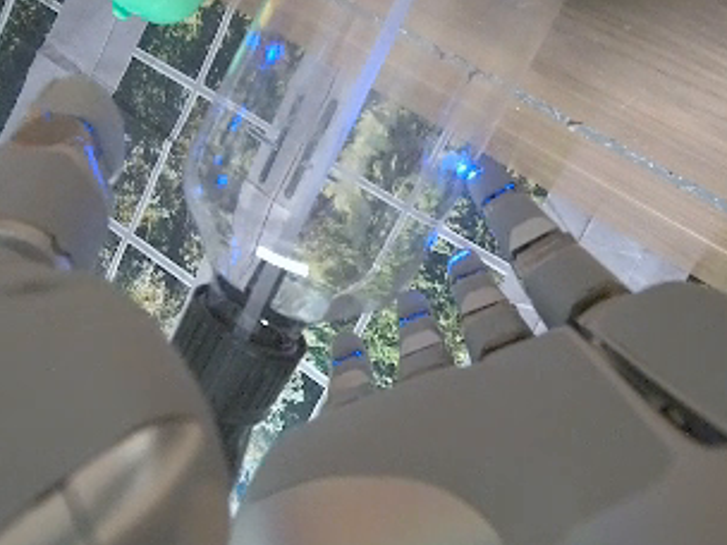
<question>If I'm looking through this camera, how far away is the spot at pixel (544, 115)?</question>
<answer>Somewhere near 297 millimetres.</answer>
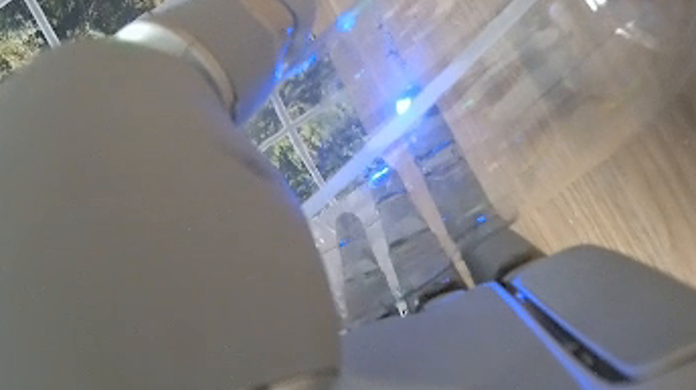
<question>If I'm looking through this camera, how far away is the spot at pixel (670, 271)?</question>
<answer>Somewhere near 163 millimetres.</answer>
